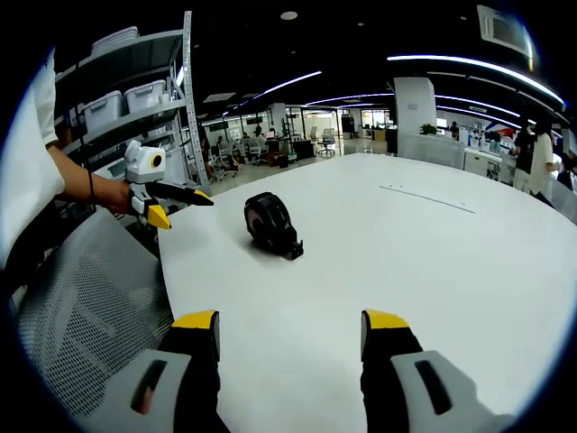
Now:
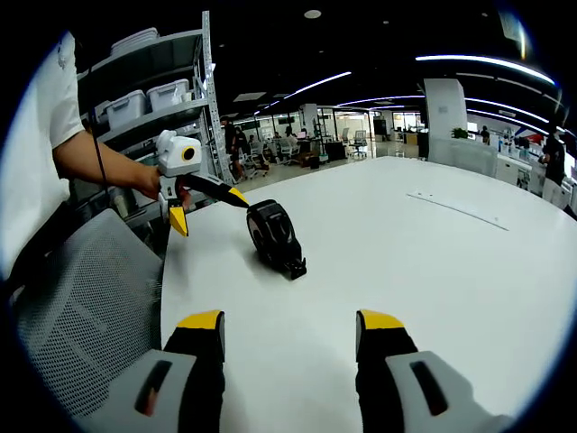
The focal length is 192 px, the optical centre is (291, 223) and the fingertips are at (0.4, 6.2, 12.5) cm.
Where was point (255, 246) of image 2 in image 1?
[252, 235]
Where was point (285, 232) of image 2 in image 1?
[284, 218]
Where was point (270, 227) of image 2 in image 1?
[271, 215]
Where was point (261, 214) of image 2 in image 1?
[262, 204]
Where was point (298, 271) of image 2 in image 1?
[297, 251]
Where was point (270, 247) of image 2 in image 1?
[270, 233]
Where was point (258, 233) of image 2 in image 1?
[258, 221]
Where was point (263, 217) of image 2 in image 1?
[264, 206]
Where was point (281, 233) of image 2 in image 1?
[281, 219]
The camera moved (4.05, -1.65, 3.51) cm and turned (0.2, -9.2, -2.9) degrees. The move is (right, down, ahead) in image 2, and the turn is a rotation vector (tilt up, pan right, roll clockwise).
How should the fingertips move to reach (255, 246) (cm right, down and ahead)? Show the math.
In image 1: (252, 235)
Lens distortion: small
Corrected for the turn = (252, 235) rotated by (-0.2, 9.2, 2.9) degrees = (283, 234)
Shift in x = 283 - 255 = 28 px
Pixels from centre = 283 - 291 = -8 px
Depth = (focal length * move right - pixels from centre * move ahead) / shift = (192 * 4.05 - (-8) * 3.51) / 28 = (777.6 - (-28.08)) / 28 = 805.68 / 28 = 28.8 cm
Right of the camera = (x - centre x) * depth / focal length = (255 - 291) * 28.8 / 192 = -5.4 cm
Down from the camera = (y - centre y) * depth / focal length = (246 - 223) * 28.8 / 192 = 3.4 cm
From the fingertips = (right, down, depth) - fingertips = (-5.4, 3.4, 28.8) - (0.4, 6.2, 12.5) = (-5.8, -2.8, 16.3) cm
Would the fingertips close on that exact spot? no
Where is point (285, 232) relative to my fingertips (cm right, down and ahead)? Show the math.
In image 1: (284, 218)
Lens distortion: small
Corrected for the turn = (284, 218) rotated by (-0.2, 9.2, 2.9) degrees = (315, 219)
Shift in x = 315 - 285 = 30 px
Pixels from centre = 315 - 291 = 24 px
Depth = (focal length * move right - pixels from centre * move ahead) / shift = (192 * 4.05 - 24 * 3.51) / 30 = (777.6 - 84.24) / 30 = 693.36 / 30 = 23.1 cm
Right of the camera = (x - centre x) * depth / focal length = (285 - 291) * 23.1 / 192 = -0.7 cm
Down from the camera = (y - centre y) * depth / focal length = (232 - 223) * 23.1 / 192 = 1.1 cm
From the fingertips = (right, down, depth) - fingertips = (-0.7, 1.1, 23.1) - (0.4, 6.2, 12.5) = (-1.1, -5.1, 10.6) cm
Would the fingertips close on that exact spot? no
